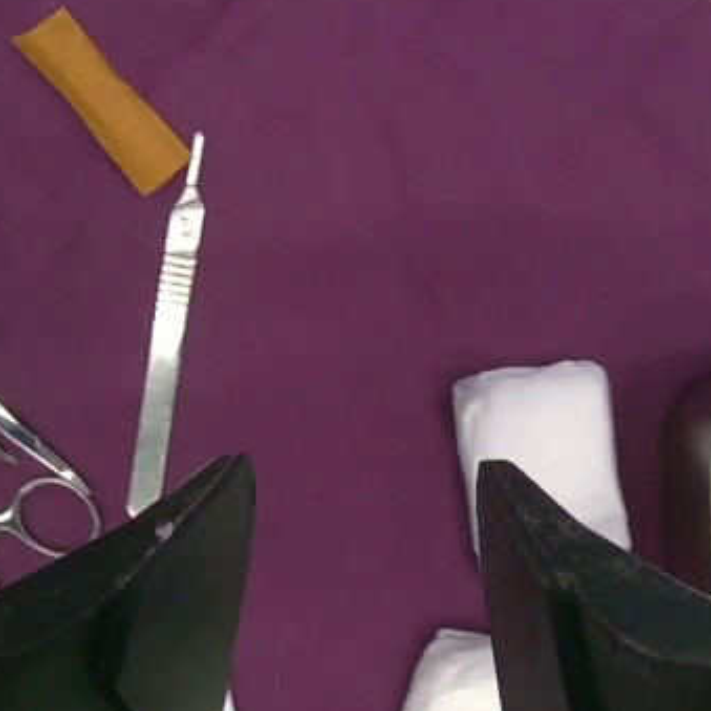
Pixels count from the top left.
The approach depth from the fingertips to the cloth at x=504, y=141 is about 15 centimeters.
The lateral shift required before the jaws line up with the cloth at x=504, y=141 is 4 centimeters right.
